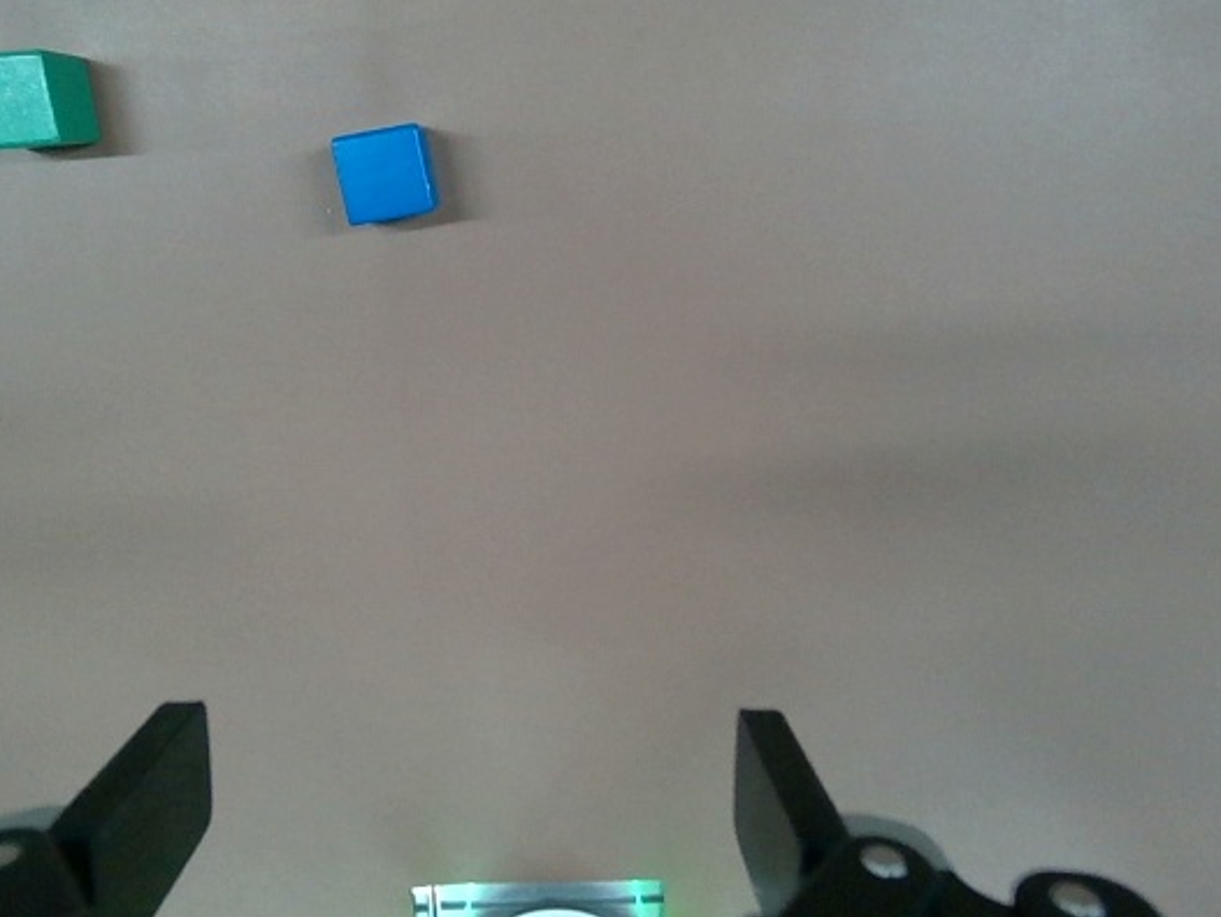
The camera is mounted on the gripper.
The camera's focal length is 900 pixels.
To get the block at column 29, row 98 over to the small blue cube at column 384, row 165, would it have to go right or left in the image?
Right.
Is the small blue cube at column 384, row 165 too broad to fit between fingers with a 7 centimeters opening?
Nope.
